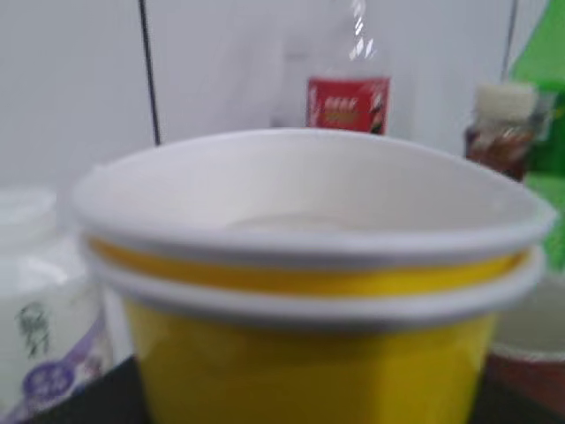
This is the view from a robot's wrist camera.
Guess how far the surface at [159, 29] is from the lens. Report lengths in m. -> around 0.348 meters
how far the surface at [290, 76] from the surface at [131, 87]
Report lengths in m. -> around 0.143 meters
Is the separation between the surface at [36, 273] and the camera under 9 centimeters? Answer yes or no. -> no
